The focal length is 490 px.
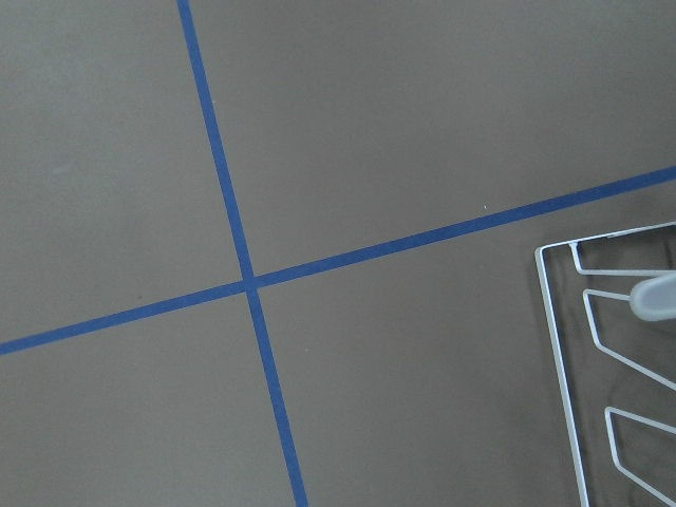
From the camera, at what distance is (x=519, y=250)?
0.39 meters

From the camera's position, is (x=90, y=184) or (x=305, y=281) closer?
(x=305, y=281)

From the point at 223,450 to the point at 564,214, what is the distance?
337mm

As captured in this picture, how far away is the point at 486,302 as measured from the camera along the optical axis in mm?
389

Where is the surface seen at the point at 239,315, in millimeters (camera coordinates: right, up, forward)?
(-83, -50, 414)

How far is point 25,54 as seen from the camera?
1.465ft

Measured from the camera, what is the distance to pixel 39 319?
43.7 centimetres

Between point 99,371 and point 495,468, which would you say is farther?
point 99,371

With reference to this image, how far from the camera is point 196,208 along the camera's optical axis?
421 millimetres

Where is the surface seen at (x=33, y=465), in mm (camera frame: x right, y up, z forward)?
(-271, -186, 433)

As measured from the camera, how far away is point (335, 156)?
40.8cm

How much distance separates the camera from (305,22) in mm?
416

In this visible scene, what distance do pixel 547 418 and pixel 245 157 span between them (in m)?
0.32

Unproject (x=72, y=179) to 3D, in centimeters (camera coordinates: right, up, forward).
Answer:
(-23.7, 6.8, 43.7)

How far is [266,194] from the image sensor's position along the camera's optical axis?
0.41m

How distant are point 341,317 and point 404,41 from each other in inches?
9.18

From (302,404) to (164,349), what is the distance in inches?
5.05

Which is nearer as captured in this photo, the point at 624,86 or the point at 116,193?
the point at 624,86

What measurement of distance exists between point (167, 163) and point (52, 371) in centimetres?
21.1

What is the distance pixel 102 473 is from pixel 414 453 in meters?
0.27

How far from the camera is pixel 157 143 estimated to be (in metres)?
0.43
